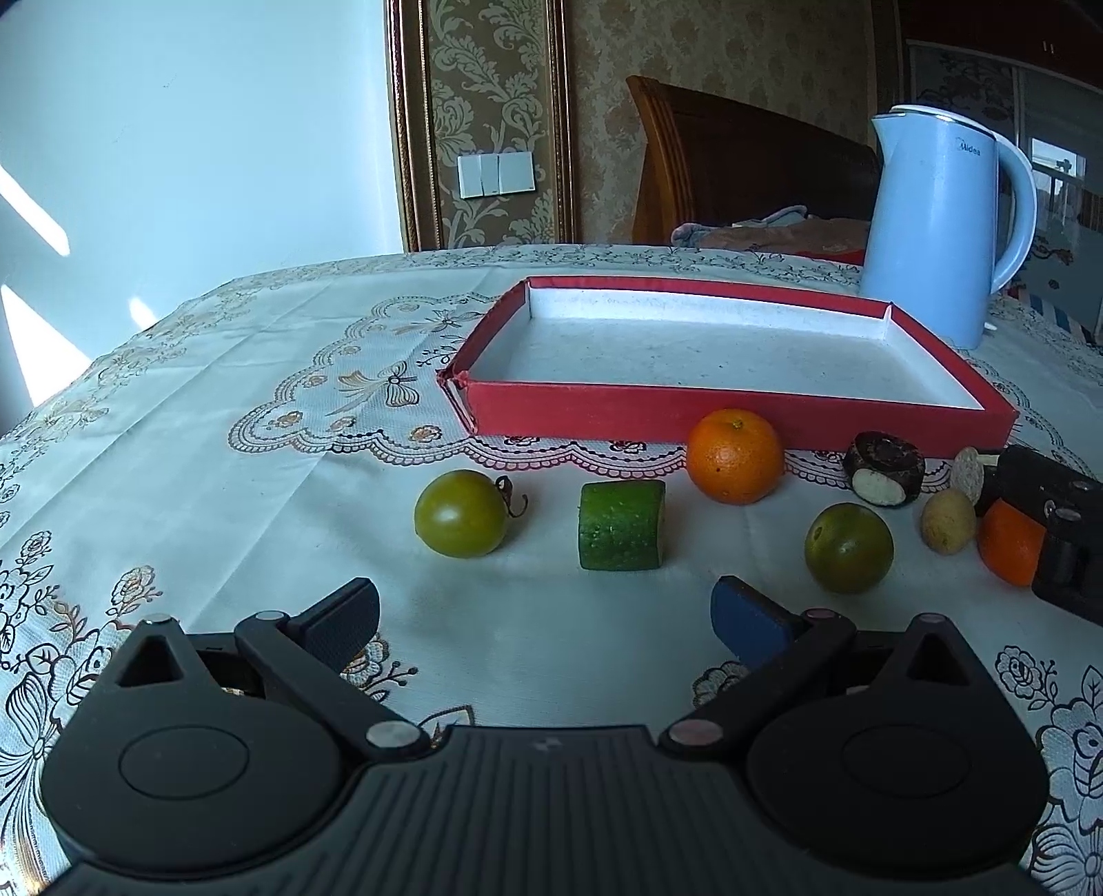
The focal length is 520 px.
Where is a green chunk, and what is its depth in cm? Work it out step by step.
Location: (618, 515)
Opposite edges: (621, 481), (621, 571)
Apparent size = 571 - 481 = 90 px
True size ≈ 3.1 cm
Distance from the camera = focal length · true size / apparent size = 520 · 3.1 / 90 = 17.9 cm
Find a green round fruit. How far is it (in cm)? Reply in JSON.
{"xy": [848, 546], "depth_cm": 15.4}
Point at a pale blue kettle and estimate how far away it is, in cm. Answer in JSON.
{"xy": [932, 262], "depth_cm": 35.6}
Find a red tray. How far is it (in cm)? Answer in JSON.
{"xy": [587, 359], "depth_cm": 33.4}
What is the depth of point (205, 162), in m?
0.660
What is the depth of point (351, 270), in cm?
63.2
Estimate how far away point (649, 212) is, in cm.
119.2
